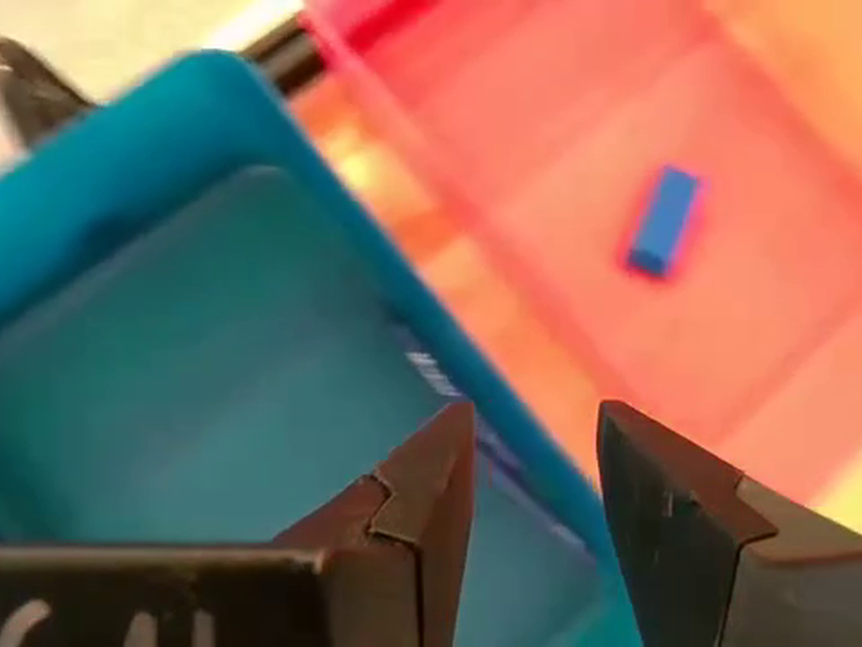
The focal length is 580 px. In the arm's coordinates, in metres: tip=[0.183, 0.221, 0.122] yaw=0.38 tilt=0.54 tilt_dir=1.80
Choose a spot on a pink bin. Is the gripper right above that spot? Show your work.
Pink bin: pixel (814, 308)
Going straight down, the gripper lands at: (492, 433)
Offset right in the picture ~ 0.149 m
Offset up in the picture ~ 0.057 m
Picture right, in the arm's axes = (cos(yaw), sin(yaw)) = (cos(0.38), sin(0.38)) = (0.929, 0.371)
Picture up, in the arm's axes = (-sin(yaw), cos(yaw)) = (-0.371, 0.929)
Move = offset right * picture right + offset up * picture up = 0.149 * (0.929, 0.371) + 0.057 * (-0.371, 0.929) = (0.117, 0.108) m
Goal = tip + move = (0.183, 0.221) + (0.117, 0.108) = (0.300, 0.329) m
Length of the move = sqrt(0.117**2 + 0.108**2) = 0.159 m
Lined up (within 0.02 m)? 0.159 >= 0.02, so no
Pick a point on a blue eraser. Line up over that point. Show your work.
Blue eraser: pixel (663, 220)
Going straight down, the gripper lands at: (492, 433)
Offset right in the picture ~ 0.074 m
Offset up in the picture ~ 0.092 m
Picture right, in the arm's axes = (cos(yaw), sin(yaw)) = (cos(0.38), sin(0.38)) = (0.929, 0.371)
Picture up, in the arm's axes = (-sin(yaw), cos(yaw)) = (-0.371, 0.929)
Move = offset right * picture right + offset up * picture up = 0.074 * (0.929, 0.371) + 0.092 * (-0.371, 0.929) = (0.035, 0.113) m
Goal = tip + move = (0.183, 0.221) + (0.035, 0.113) = (0.218, 0.334) m
Length of the move = sqrt(0.035**2 + 0.113**2) = 0.118 m
Lined up before moving (within 0.02 m)? 0.118 >= 0.02, so no
